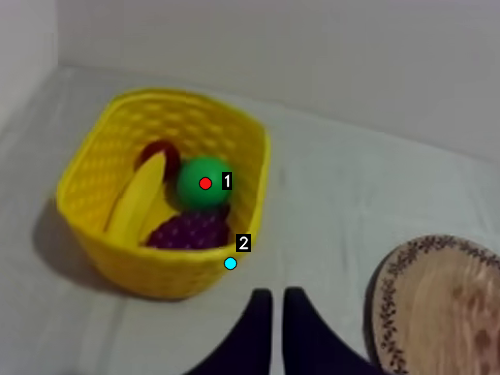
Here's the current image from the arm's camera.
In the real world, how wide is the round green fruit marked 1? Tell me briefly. Roughly 6 centimeters.
